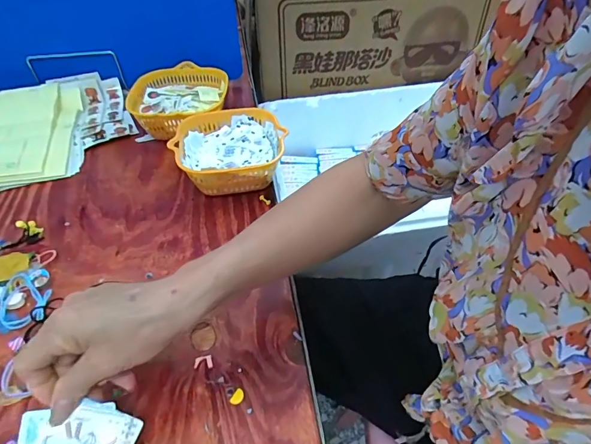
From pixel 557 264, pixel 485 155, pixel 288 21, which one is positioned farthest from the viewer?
pixel 288 21

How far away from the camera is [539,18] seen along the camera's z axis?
0.21m

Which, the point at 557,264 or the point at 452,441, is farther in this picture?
the point at 452,441

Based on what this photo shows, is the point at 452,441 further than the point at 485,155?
Yes

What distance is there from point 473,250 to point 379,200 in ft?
0.32

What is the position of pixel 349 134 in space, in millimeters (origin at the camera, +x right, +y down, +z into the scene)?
(128, -209, 902)

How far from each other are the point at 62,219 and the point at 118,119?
223 mm

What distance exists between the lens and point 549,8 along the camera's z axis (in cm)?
20.9

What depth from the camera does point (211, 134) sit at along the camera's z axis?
1.781 feet

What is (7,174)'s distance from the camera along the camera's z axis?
521mm

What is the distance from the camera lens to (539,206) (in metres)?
0.23

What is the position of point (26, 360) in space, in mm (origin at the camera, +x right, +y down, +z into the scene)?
(-182, 94, 256)

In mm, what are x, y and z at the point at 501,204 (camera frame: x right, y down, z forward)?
(140, -12, 257)

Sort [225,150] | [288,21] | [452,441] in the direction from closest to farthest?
[452,441] → [225,150] → [288,21]

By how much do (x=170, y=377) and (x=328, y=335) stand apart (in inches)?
8.95

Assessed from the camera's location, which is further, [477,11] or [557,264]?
[477,11]

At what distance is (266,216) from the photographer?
0.34 meters

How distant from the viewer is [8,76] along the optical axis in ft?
2.23

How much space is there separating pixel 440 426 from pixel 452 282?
125mm

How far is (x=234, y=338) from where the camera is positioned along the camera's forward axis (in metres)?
0.37

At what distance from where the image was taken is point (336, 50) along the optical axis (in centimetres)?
80.7

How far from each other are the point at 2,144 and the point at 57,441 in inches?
18.76

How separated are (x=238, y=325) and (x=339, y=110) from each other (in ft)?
2.05
